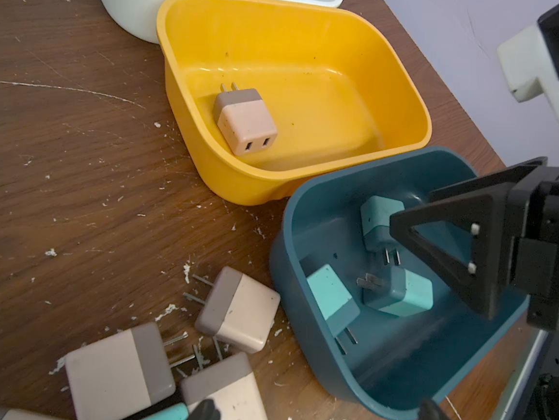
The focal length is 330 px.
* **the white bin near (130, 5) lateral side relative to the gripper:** Left.
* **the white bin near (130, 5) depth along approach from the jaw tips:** 0.243 meters.
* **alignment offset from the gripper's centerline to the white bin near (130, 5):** Left: 0.147 meters, up: 0.114 meters.
